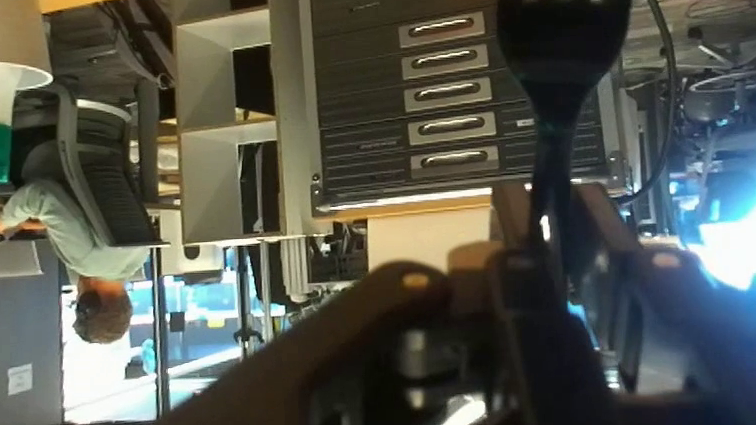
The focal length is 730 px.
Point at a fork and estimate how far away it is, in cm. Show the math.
Pixel: (563, 36)
Edge pixels: (497, 36), (620, 49)
Span in pixels = sqrt((620 - 497)^2 + (49 - 36)^2) = 124 px
Physical span ≈ 2.6 cm
Depth = focal length * physical span / span in pixels = 730 * 2.6 / 124 = 15.3 cm
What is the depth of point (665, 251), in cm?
13.0
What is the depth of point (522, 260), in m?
0.13
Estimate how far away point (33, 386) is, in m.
4.78
